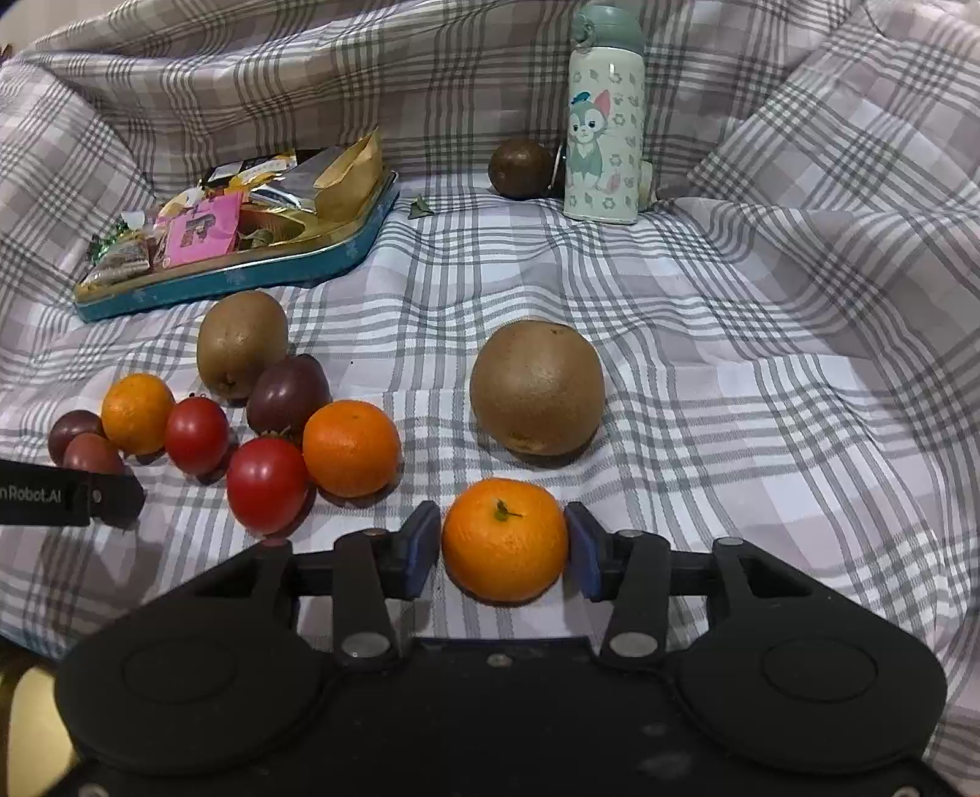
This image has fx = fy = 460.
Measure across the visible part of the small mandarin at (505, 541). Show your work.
Physical size: about 3.7 cm
Edges: (505, 478), (505, 604)
Apparent size = 604 - 478 = 126 px
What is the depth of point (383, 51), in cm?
30.8
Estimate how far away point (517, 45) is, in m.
0.321
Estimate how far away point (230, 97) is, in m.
0.307
